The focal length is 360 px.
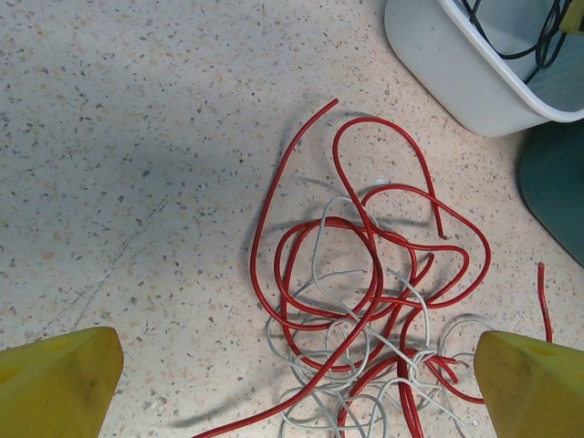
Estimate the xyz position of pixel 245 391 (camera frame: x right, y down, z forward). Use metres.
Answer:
(-0.025, 0.093, 0.191)

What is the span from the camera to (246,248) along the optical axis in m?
0.205

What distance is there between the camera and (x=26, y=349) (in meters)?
0.076

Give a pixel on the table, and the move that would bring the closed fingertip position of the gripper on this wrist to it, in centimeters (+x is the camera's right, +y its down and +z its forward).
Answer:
(137, 137), offset (-8.7, -7.9, 10.2)

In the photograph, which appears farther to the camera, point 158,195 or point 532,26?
point 532,26

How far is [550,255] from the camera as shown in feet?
0.953

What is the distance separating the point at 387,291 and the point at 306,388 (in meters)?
0.086

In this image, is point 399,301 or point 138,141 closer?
point 138,141

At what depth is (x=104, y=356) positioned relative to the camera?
0.087m

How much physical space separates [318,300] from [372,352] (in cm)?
4.5

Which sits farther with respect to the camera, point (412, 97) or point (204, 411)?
point (412, 97)

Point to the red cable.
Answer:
(264, 209)

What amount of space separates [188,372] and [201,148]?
123 mm

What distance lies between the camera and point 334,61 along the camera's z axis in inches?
9.81

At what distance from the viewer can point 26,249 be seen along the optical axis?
0.552 feet

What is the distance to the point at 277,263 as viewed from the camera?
0.632 ft

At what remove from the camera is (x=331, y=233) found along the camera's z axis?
0.226 m

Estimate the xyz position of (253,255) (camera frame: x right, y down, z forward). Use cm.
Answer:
(-2.2, 2.0, 19.8)

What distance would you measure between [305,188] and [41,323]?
155 millimetres
